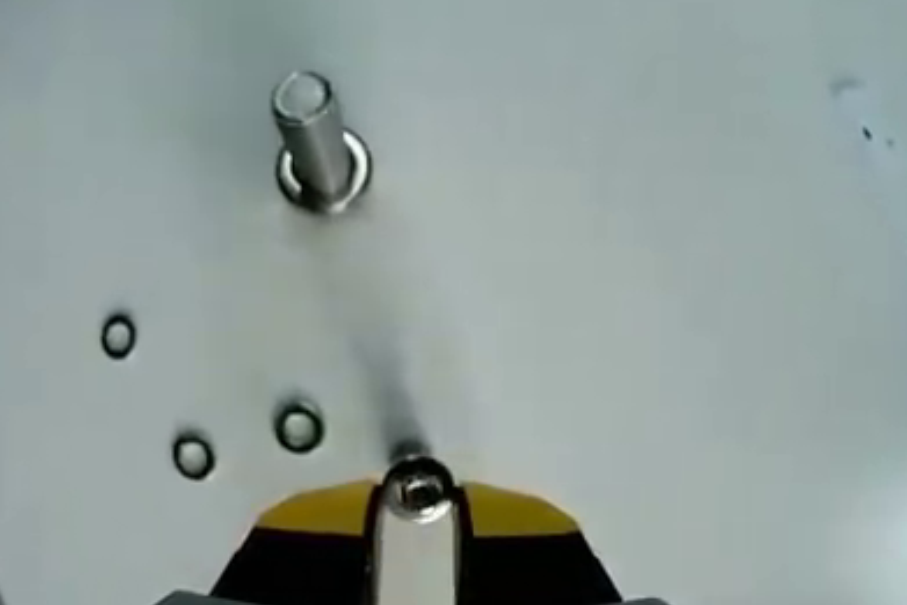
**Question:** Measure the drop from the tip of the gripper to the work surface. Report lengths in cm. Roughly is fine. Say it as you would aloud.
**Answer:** Four centimetres.

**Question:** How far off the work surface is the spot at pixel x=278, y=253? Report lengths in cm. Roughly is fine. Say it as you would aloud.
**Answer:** Zero centimetres.

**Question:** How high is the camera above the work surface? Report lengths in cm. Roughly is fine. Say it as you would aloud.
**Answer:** Eighteen centimetres.

